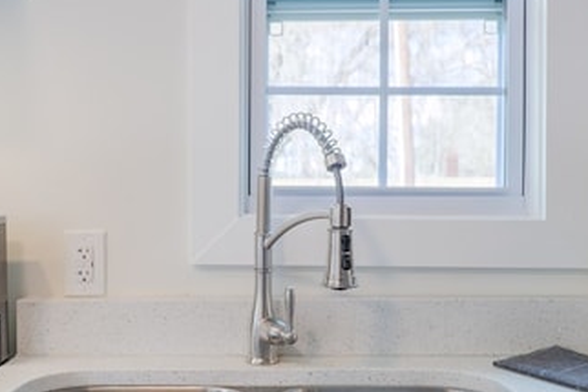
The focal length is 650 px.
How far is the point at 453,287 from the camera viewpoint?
4.09ft

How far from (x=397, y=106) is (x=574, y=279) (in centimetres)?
48

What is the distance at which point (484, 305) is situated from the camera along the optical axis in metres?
1.21

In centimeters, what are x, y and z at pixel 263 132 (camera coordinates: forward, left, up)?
(131, 6, 13)

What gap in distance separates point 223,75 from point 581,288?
787 millimetres

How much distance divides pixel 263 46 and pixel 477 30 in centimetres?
44

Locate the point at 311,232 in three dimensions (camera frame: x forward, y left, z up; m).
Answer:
(1.23, -0.03, -0.07)

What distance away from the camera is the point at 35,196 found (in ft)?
4.01

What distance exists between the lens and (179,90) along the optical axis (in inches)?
48.5

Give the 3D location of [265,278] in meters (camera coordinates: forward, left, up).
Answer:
(1.13, 0.05, -0.14)

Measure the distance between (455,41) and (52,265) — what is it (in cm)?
93

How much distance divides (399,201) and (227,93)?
411 millimetres

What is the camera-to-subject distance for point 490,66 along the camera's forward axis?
136cm

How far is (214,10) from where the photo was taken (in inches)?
48.1

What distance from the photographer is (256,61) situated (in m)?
1.31

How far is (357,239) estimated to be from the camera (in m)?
1.24

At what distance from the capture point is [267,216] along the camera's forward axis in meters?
1.14

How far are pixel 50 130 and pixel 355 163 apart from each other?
0.61 m
